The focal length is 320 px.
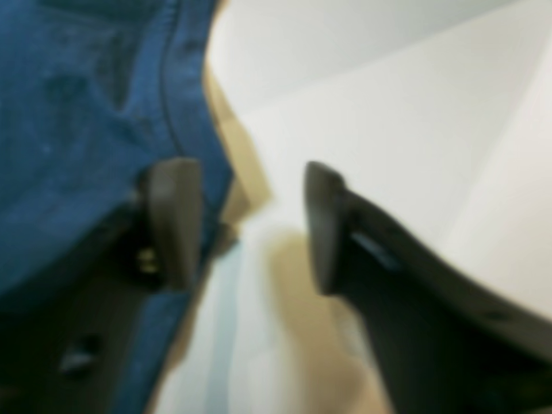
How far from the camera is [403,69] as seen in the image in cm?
16.4

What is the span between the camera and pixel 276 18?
0.168m

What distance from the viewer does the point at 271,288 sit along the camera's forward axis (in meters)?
0.145

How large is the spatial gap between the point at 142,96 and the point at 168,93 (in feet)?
0.039

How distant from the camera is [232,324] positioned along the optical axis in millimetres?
142

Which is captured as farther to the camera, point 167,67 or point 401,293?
point 167,67

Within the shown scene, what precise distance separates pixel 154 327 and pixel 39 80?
0.129 metres

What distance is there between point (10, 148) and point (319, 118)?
0.487ft

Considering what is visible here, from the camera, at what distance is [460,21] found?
16.8cm

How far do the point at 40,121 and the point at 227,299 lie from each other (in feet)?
0.399

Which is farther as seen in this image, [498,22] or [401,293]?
[498,22]

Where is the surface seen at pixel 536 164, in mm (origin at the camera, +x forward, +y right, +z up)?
(156, 121, 20)

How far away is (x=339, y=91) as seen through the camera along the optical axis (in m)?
0.161

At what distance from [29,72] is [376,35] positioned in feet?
0.572

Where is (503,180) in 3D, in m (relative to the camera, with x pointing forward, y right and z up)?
(0.155, 0.106, 0.012)

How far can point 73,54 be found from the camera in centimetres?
14.4

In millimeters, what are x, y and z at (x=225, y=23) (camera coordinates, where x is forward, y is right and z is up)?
(167, -28, 99)

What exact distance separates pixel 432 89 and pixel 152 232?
5.93 inches

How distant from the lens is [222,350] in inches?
5.53

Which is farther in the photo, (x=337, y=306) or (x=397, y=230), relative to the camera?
(x=337, y=306)

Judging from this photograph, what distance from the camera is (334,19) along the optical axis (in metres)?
0.168
